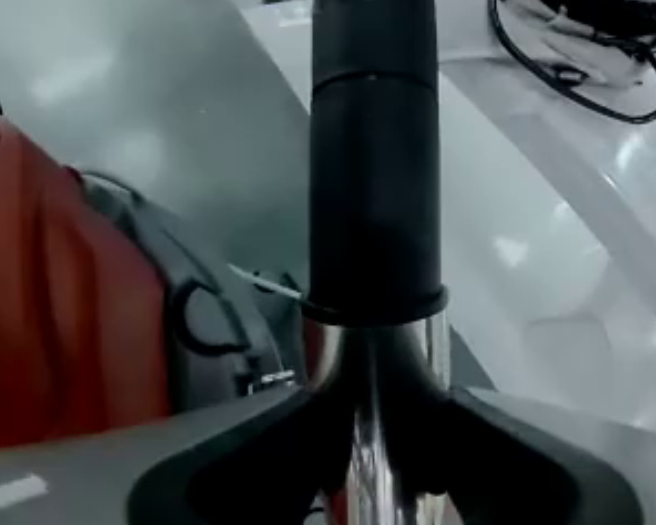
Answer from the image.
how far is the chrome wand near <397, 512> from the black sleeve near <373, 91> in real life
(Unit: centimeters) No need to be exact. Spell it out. eleven centimetres
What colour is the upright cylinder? The upright cylinder is black.
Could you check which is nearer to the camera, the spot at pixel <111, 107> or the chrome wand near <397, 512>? the chrome wand near <397, 512>
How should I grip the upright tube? Close the gripper around its straight, dark upper section and keep clear of the thin strip sticking out near its lower rim.
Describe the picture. A black cylinder on a shiny metal tube stands between dark gripper fingers, with a red object and grey strap-like parts on the left, glossy pale surfaces behind, and a black cable at the top right.
